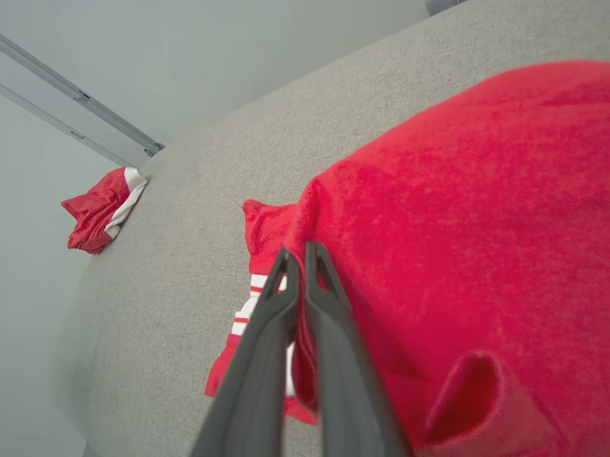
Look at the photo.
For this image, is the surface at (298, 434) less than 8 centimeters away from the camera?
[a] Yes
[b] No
[b] No
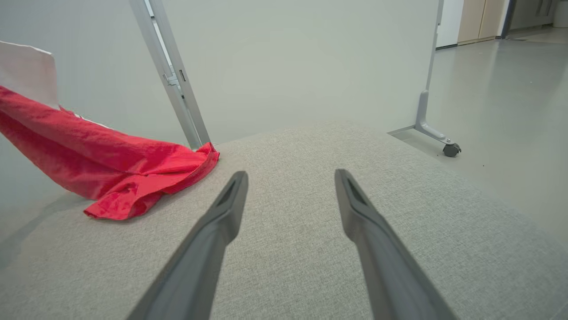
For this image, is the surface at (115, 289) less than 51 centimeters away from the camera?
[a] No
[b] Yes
[b] Yes
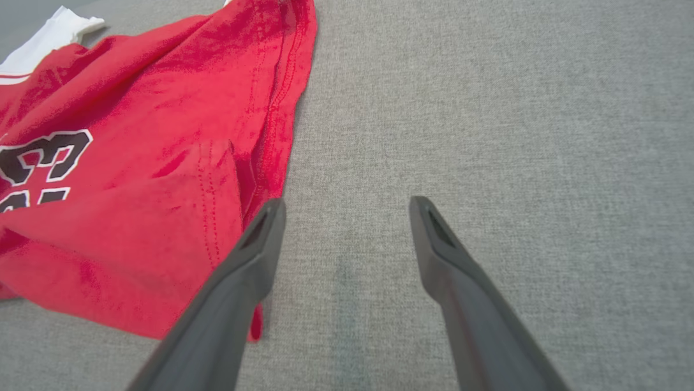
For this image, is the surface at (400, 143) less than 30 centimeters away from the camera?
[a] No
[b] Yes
[b] Yes
